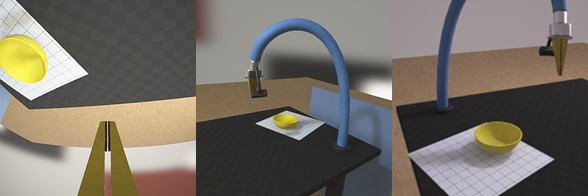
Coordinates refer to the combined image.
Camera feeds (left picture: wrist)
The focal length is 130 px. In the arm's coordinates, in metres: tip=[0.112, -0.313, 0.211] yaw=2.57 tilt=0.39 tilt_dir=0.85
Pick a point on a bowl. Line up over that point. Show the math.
Bowl: pixel (22, 58)
Spot straight below the gripper: (113, 19)
Gap right in the image ~ -0.251 m
Gap up in the image ~ -0.095 m
Image right, in the arm's axes = (cos(yaw), sin(yaw)) = (cos(2.57), sin(2.57)) = (-0.841, 0.541)
Image up, in the arm's axes = (-sin(yaw), cos(yaw)) = (-0.541, -0.841)
Move = gap right * image right + gap up * image up = -0.251 * (-0.841, 0.541) + (-0.095) * (-0.541, -0.841) = (0.262, -0.056) m
New position = tip + move = (0.112, -0.313) + (0.262, -0.056) = (0.374, -0.369) m
Length of the move = sqrt(0.262**2 + (-0.056)**2) = 0.268 m
Lined up before moving (within 0.02 m)? 0.268 >= 0.02, so no
